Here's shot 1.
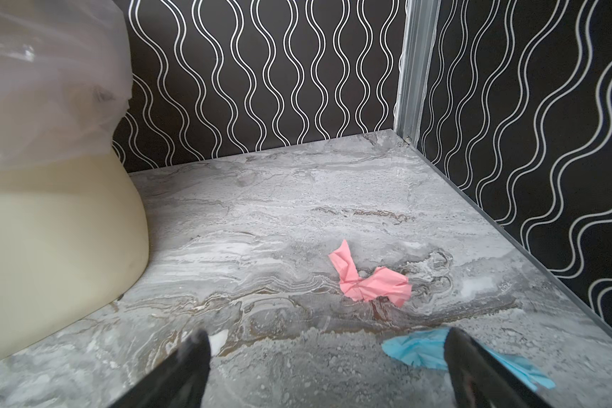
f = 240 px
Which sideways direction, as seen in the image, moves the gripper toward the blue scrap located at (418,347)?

right

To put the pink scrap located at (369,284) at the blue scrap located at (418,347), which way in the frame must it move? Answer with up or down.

down

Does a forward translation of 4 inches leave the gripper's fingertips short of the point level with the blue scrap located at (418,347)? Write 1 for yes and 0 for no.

0

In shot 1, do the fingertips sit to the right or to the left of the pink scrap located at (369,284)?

left

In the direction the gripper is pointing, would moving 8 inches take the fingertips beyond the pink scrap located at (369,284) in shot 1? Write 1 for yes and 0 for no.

1

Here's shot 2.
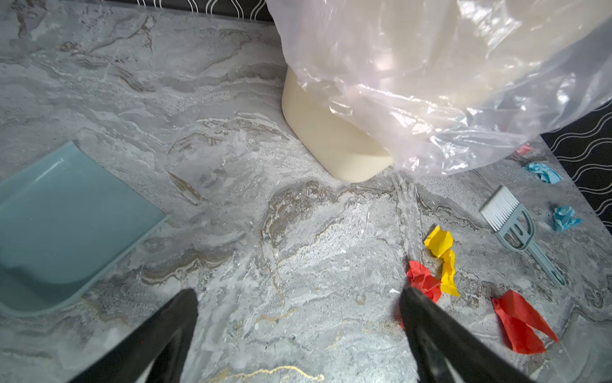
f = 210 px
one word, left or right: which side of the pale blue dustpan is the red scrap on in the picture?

right

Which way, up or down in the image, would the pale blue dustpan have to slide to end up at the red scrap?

down

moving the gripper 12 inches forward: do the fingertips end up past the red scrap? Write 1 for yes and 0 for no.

1

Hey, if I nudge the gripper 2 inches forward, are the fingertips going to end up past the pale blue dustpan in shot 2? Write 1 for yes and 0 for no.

0

